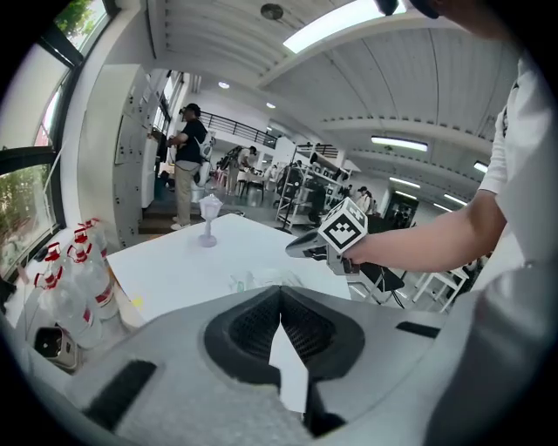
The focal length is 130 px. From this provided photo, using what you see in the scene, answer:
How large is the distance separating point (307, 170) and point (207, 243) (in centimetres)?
280.6

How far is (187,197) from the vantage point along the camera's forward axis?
61.44 inches

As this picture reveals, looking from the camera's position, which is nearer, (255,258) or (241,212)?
(255,258)

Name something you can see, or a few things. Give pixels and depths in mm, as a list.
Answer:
- pack [254,281]: 313 mm

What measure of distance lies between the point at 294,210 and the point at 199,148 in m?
2.30

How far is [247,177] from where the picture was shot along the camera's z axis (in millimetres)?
3610

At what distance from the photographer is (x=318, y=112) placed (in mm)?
2606

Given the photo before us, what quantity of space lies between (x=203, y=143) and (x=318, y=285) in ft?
5.76

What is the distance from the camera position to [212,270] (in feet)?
1.16

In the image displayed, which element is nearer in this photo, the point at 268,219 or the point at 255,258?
the point at 255,258

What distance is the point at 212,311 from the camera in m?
0.06

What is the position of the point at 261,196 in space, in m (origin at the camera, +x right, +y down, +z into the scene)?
(-0.576, -0.830, 4.289)

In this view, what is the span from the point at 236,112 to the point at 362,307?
7.59 metres

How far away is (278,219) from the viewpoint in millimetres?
3280

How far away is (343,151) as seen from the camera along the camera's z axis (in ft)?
12.83

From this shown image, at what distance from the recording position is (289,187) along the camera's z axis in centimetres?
333.0

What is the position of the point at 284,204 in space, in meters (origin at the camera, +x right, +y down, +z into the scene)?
(0.159, -0.446, 3.384)

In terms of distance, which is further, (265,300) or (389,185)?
(389,185)
